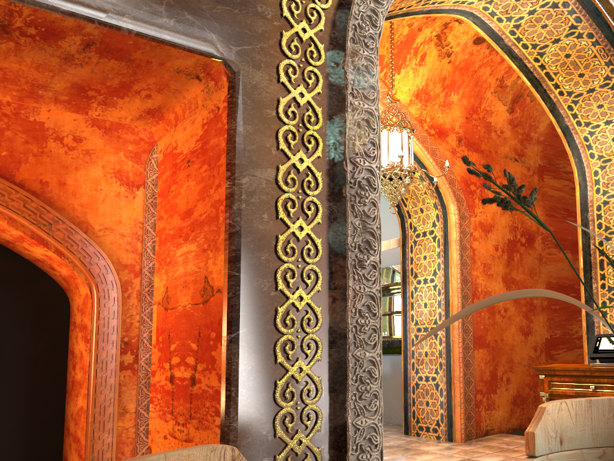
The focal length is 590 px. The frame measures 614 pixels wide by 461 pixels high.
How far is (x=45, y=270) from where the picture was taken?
20.4 feet

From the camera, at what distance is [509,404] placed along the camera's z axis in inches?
310

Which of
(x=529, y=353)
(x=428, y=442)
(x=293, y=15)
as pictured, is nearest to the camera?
(x=293, y=15)

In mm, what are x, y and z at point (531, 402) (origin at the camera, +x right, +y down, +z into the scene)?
(3305, 2558, 8094)

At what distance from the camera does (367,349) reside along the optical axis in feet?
9.75

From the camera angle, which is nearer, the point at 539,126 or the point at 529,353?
the point at 529,353

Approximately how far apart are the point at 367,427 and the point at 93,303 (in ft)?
11.3

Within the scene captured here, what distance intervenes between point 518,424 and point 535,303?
6.04ft

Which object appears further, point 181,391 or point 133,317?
point 133,317

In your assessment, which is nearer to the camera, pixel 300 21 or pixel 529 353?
pixel 300 21

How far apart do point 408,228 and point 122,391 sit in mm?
4552

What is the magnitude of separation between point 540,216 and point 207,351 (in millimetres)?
7219

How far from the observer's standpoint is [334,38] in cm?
328

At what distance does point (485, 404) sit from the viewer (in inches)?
301

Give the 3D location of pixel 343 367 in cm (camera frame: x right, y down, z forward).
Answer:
(19, 70, 299)

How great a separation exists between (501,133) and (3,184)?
6200 millimetres

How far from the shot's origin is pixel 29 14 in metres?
2.67

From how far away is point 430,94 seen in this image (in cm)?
781

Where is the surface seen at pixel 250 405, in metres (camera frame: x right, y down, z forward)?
(-0.24, 0.79, 2.73)

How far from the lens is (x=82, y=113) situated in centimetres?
370

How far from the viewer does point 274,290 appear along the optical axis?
2878 millimetres

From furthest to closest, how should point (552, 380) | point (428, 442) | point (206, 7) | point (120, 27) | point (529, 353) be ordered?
point (529, 353) → point (428, 442) → point (552, 380) → point (206, 7) → point (120, 27)

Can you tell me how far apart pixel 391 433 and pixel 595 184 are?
4.73 meters
